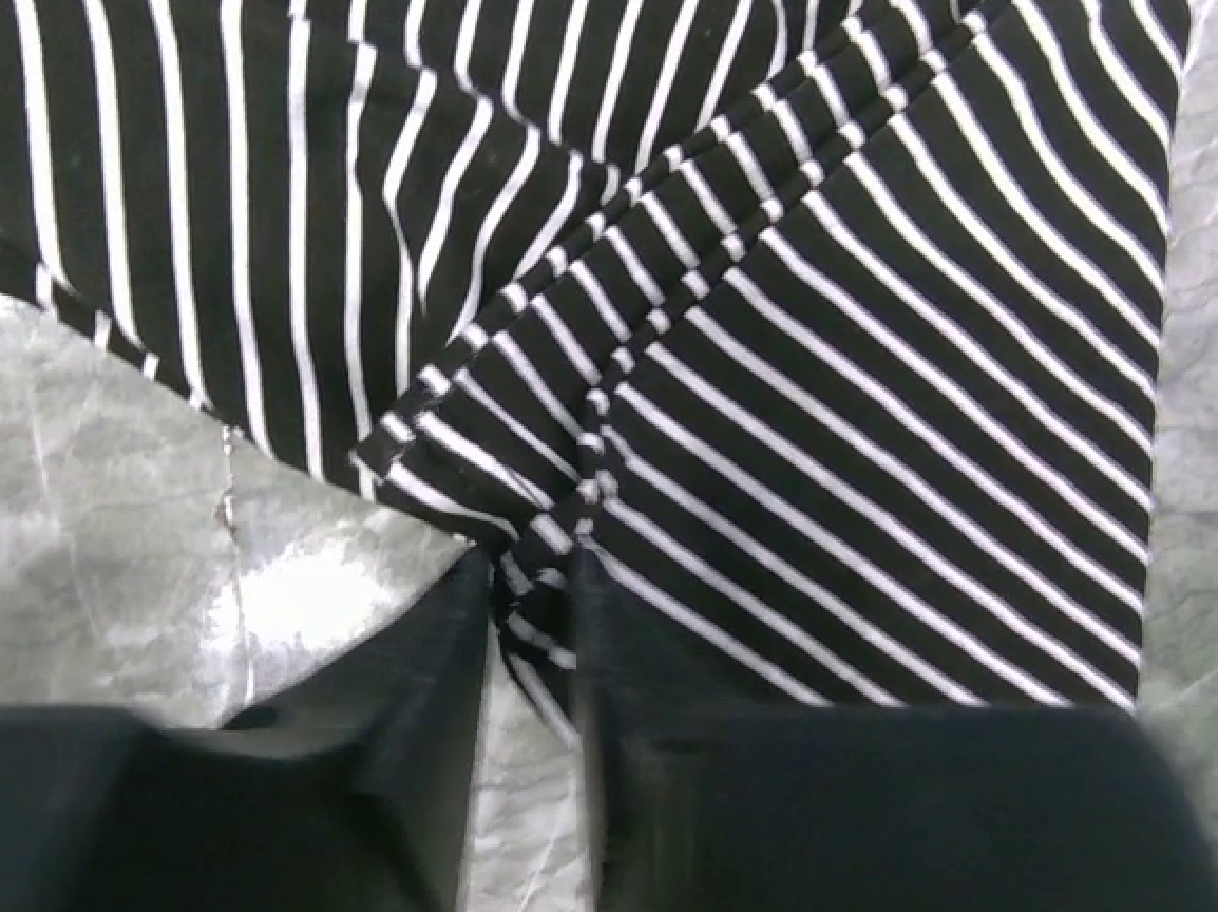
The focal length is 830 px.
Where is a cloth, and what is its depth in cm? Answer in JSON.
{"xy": [741, 279], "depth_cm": 15.9}
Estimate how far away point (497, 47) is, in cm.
15.3
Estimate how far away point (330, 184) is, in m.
0.153
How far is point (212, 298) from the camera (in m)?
0.154
